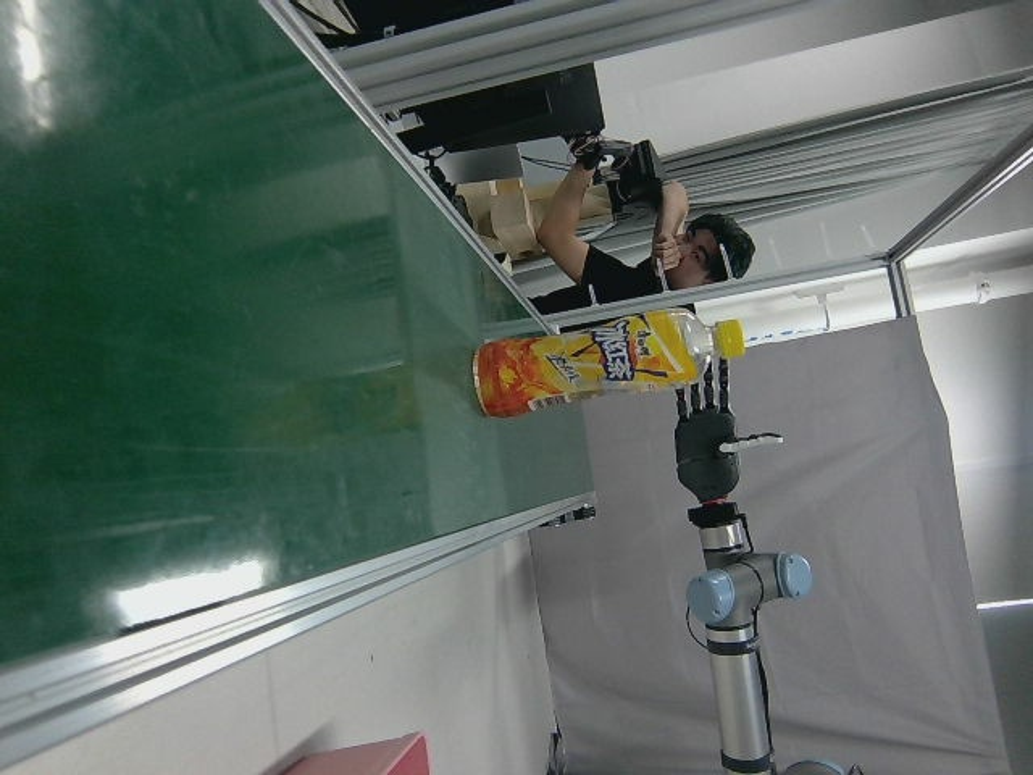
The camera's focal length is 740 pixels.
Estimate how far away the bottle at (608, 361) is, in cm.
65.0
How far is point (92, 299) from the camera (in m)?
0.188
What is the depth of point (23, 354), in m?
0.165
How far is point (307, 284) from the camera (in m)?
0.319
